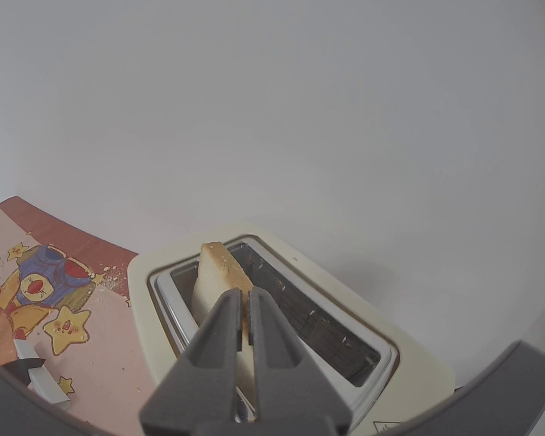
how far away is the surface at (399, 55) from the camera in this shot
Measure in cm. 13.5 cm
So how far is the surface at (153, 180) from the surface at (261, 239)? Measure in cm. 18.2 cm
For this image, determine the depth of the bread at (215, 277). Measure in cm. 10.5 cm
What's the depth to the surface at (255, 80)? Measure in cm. 16.7 cm
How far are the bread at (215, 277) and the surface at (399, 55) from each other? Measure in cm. 24.2 cm
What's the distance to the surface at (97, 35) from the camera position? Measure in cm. 13.8 cm
